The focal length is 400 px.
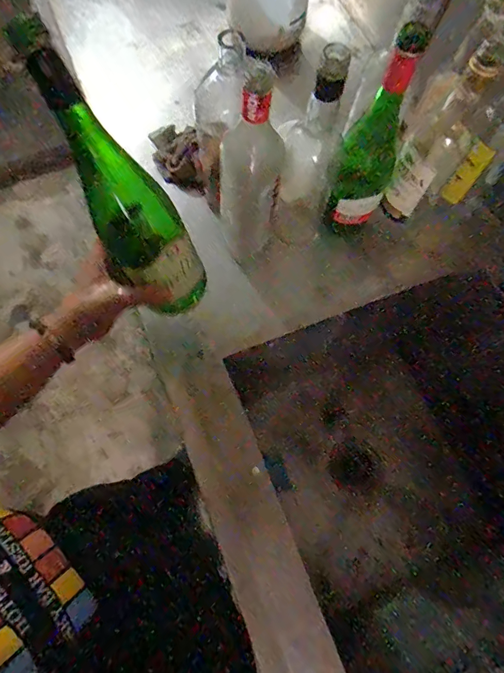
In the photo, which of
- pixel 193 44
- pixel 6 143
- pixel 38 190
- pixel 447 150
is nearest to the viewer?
pixel 6 143

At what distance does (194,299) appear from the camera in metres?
0.491

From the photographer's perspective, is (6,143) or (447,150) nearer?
(6,143)

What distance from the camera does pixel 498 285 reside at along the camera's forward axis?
59.1 cm

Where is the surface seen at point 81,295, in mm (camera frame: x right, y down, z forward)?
(-180, -43, 427)

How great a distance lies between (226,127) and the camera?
510 mm

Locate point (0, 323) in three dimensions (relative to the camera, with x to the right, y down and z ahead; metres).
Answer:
(-0.244, -0.012, 0.391)

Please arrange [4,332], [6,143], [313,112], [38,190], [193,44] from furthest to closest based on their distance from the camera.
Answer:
[193,44], [313,112], [4,332], [38,190], [6,143]

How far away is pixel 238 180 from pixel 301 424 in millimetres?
361

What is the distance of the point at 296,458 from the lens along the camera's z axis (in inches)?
23.14

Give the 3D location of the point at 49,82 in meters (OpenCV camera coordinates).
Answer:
(-0.149, -0.186, 0.296)

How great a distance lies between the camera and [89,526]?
376 mm

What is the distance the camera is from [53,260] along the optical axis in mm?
395

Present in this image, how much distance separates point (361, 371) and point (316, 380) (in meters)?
0.071

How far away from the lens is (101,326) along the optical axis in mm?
451

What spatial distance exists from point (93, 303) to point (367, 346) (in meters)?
0.394

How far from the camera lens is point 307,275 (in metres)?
0.664

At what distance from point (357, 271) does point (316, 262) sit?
2.69 inches

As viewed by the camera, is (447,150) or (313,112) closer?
(313,112)

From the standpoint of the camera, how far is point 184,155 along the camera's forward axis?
648 mm

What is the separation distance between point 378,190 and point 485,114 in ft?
0.523

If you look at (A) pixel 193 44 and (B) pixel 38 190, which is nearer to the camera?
(B) pixel 38 190

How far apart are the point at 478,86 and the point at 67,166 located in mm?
508
